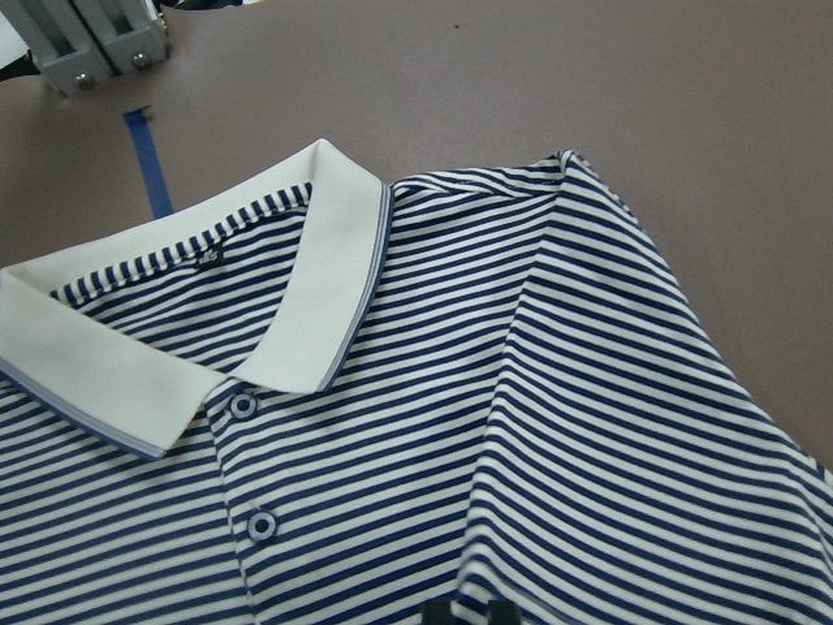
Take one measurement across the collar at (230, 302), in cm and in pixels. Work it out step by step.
Physical span ≈ 16.6 cm
Edges: (22, 387), (385, 239)
Span in pixels = √((385 - 22)² + (387 - 239)²) = 392 px
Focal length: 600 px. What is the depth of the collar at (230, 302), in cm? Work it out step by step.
Distance = focal length × physical span / span in pixels = 600 × 16.6 / 392 = 25.4 cm
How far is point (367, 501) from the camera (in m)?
0.227
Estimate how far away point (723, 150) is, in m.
0.296
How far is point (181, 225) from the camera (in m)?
0.289
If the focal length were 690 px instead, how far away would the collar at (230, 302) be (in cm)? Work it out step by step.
Distance = focal length × physical span / span in pixels = 690 × 16.6 / 392 = 29.2 cm
